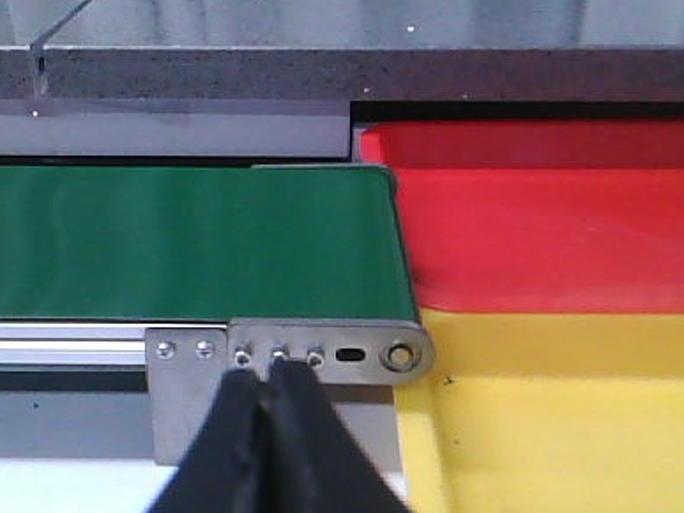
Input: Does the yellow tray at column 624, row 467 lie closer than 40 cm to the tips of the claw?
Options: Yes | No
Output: Yes
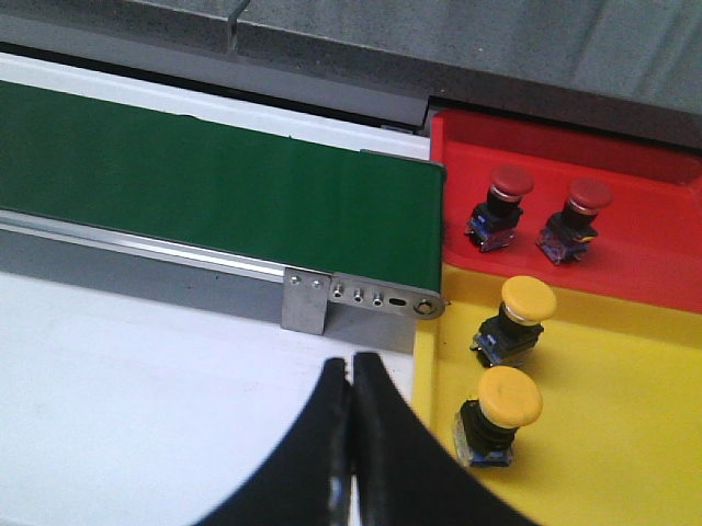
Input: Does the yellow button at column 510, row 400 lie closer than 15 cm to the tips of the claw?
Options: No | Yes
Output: No
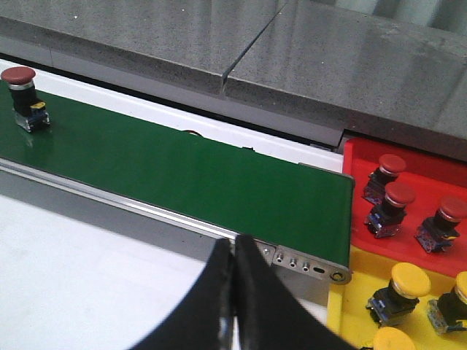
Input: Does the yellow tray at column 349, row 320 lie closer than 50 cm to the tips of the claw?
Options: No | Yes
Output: Yes
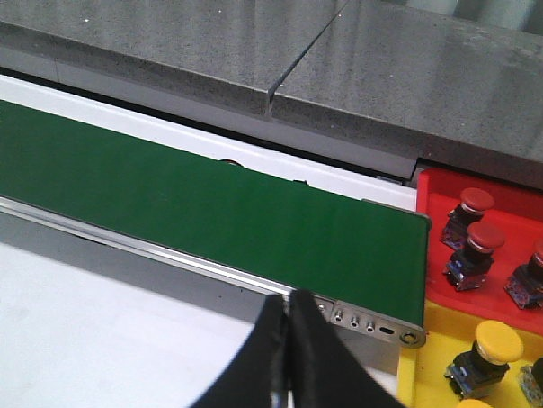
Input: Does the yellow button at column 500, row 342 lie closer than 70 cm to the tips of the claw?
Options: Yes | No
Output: Yes
